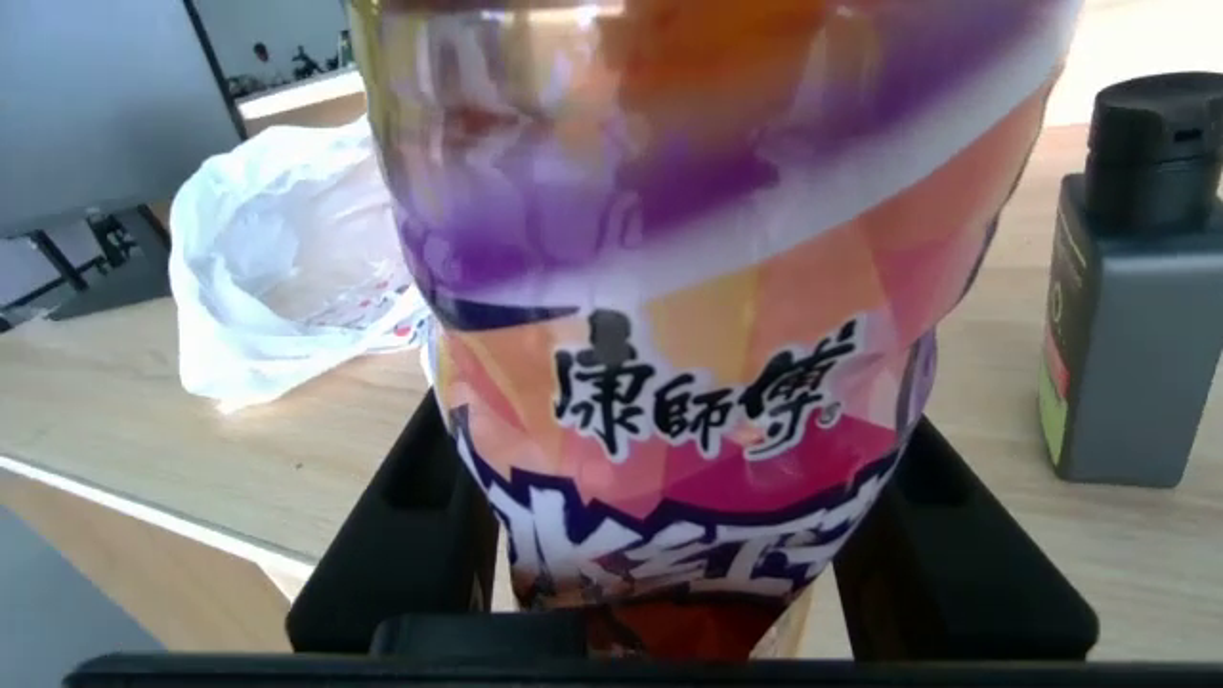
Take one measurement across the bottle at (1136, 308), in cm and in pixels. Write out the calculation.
Physical size ≈ 13.7 cm
Edge pixels: (1119, 483), (1159, 74)
Size in pixels = sqrt((1159 - 1119)^2 + (483 - 74)^2) = 411 px
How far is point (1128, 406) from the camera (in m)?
0.205
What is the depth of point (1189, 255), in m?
0.177
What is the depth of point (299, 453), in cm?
41.8
